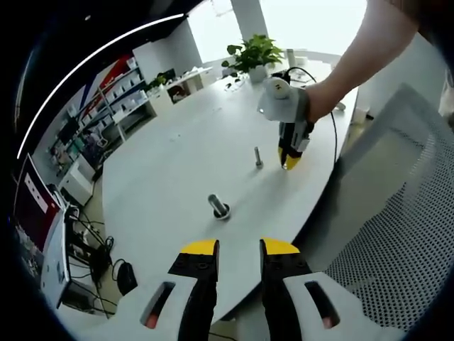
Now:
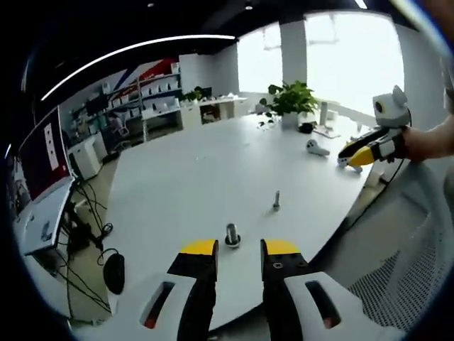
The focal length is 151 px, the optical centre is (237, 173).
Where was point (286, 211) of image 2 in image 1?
[270, 167]
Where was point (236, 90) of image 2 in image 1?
[199, 63]
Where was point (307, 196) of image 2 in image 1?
hidden
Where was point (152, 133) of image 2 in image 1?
[129, 132]
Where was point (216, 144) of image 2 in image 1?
[188, 119]
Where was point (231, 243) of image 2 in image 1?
[221, 215]
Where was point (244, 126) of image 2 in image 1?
[212, 93]
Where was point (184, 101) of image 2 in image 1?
[151, 91]
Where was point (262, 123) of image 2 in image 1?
[229, 85]
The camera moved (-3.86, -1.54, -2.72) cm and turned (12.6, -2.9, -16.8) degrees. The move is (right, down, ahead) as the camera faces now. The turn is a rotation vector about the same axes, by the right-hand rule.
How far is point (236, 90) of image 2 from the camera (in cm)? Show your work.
In image 1: (199, 63)
Lens distortion: too large to triangulate
Depth ~ 443.8 cm
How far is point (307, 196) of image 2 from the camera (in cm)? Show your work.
In image 1: hidden, so can't triangulate
Depth ~ 42.8 cm
